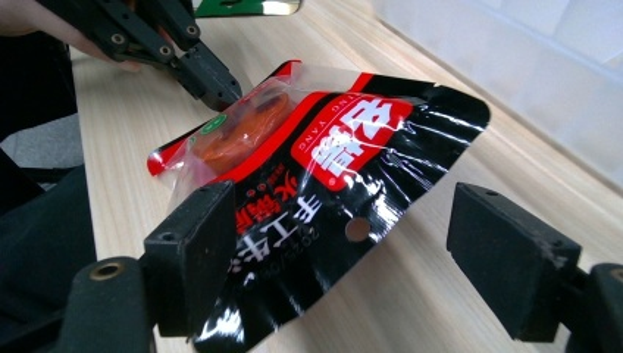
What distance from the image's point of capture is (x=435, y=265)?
0.135 metres

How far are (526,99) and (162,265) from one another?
6.36 inches

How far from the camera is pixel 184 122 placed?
0.716 feet

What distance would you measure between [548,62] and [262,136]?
0.118m

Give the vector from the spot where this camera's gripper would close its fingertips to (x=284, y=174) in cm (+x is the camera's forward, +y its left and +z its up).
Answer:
(1.5, 2.0, 0.7)

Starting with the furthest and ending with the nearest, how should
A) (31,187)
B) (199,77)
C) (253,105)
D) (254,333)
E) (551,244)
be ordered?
1. (31,187)
2. (199,77)
3. (253,105)
4. (254,333)
5. (551,244)

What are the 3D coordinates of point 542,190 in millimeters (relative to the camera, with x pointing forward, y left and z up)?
(141, -103, -6)

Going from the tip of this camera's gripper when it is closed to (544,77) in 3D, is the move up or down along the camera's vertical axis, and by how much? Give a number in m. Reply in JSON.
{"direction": "up", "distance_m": 0.047}

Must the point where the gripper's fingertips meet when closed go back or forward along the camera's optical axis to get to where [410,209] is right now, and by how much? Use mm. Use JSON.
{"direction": "forward", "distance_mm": 38}

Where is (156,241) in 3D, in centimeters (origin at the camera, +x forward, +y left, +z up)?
(6.3, 3.1, -1.3)

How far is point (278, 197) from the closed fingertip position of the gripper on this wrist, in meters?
0.025

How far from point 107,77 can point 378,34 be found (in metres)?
0.225

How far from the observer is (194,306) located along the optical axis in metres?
0.068

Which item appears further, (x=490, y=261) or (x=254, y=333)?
(x=254, y=333)

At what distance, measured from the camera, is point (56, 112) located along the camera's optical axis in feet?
3.487

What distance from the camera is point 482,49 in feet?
0.494

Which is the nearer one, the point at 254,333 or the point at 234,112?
the point at 254,333

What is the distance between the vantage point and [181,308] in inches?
2.57

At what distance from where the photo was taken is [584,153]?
0.133 m

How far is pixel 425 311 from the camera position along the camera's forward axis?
126 millimetres

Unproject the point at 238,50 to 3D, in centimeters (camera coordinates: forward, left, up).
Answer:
(24.7, 5.6, 9.8)

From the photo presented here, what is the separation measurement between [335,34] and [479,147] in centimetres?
13.3

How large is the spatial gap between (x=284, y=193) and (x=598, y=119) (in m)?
0.121

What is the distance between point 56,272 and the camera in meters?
0.217

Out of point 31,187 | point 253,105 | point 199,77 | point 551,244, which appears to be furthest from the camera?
point 31,187

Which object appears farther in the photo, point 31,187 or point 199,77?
point 31,187

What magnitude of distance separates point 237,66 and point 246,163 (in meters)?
0.128
